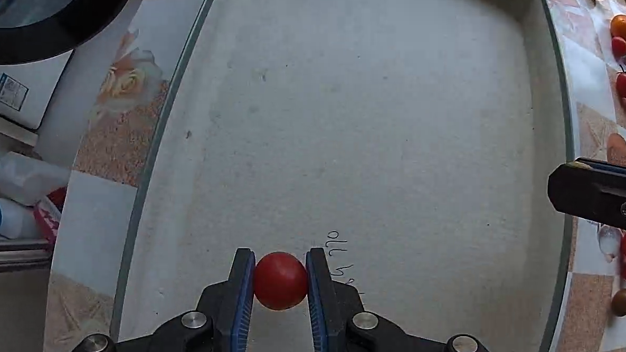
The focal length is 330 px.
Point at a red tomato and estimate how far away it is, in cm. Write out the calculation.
Location: (280, 281)
Endpoints: (281, 251), (281, 311)
Size in pixels = 311 - 251 = 60 px
Real size: about 2.2 cm
Distance = focal length * real size / size in pixels = 330 * 2.2 / 60 = 12.1 cm
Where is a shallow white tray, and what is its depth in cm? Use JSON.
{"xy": [357, 77], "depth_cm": 16.7}
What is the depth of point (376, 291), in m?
0.146
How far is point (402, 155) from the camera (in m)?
0.158
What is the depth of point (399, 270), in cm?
14.7
